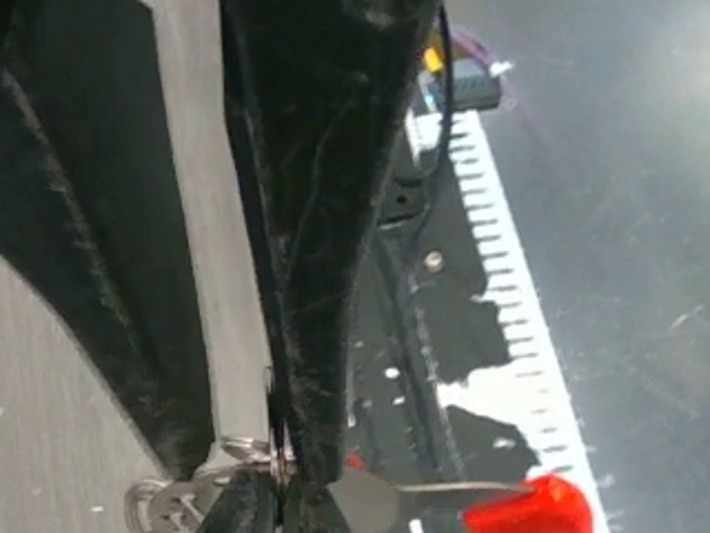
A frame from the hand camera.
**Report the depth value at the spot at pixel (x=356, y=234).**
9.6 cm.

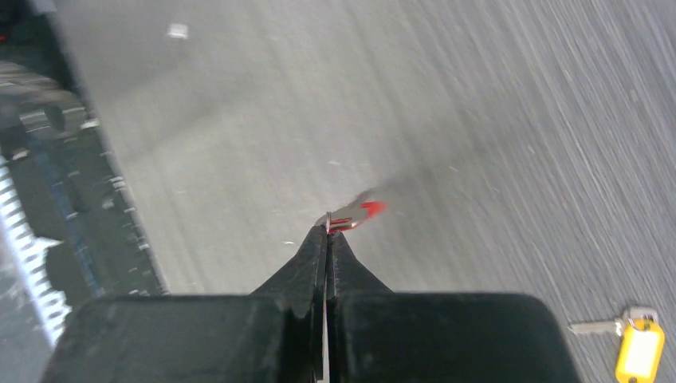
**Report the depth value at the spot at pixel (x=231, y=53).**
27.1 cm.

